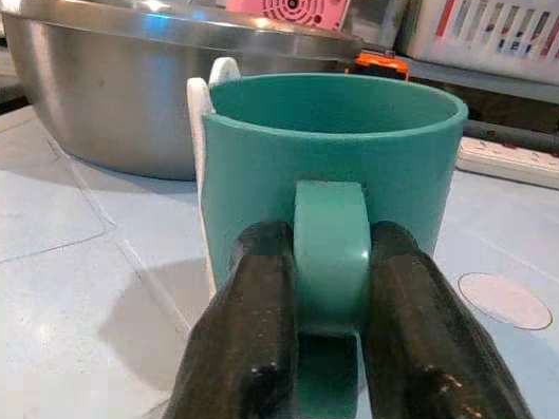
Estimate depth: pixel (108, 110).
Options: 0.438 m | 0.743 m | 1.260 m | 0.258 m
0.258 m
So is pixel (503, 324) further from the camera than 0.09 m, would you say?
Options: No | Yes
Yes
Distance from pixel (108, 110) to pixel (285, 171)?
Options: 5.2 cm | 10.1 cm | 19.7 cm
19.7 cm
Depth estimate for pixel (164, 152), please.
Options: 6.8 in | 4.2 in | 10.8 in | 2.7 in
10.8 in
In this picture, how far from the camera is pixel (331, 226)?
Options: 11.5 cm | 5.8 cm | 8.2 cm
8.2 cm
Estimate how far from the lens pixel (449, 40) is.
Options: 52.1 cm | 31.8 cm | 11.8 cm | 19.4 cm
52.1 cm
